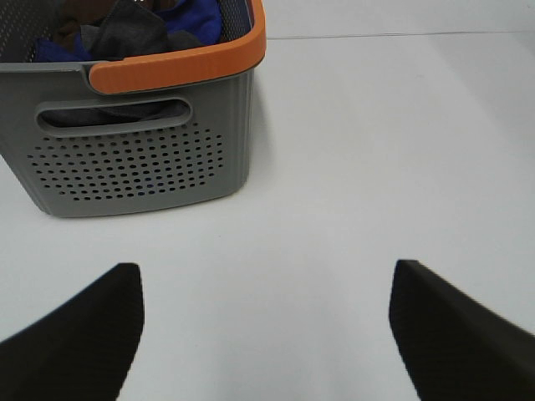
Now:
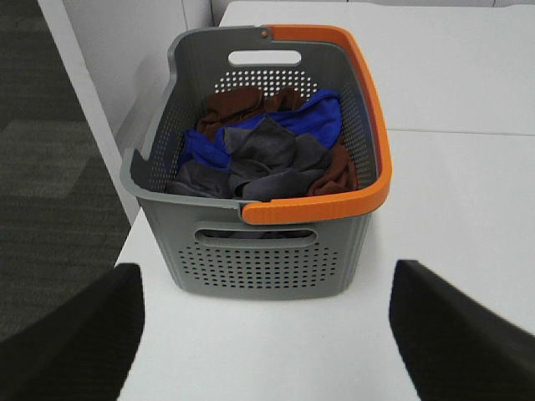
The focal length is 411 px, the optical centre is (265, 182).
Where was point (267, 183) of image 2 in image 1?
hidden
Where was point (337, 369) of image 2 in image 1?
[237, 264]
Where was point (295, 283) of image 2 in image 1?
[181, 183]
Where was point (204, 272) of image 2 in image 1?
[68, 183]
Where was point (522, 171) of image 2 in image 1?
[405, 65]
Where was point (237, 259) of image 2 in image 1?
[104, 156]
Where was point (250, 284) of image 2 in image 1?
[128, 191]
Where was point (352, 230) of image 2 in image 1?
[232, 101]
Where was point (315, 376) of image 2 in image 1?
[214, 275]
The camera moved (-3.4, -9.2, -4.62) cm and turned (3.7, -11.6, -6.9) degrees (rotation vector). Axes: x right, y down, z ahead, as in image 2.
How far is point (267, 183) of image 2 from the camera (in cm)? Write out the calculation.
Same point in image 1: hidden, so can't triangulate
Depth by eye ≈ 49.0 cm
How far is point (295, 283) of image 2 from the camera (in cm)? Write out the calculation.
Same point in image 1: (181, 183)
Lens distortion: small
With the camera's turn undone = (181, 183) rotated by (-3.7, 11.6, 6.9) degrees = (264, 204)
Parallax in y = 204 - 283 = -79 px
Pixels from centre = 204 - 182 = 22 px
Depth = (focal length · move down - pixels from centre · move ahead) / parallax = (411 · (-9.2) - 22 · (-4.62)) / (-79) = (-3781.2 - (-101.64)) / (-79) = -3679.56 / (-79) = 46.6 cm
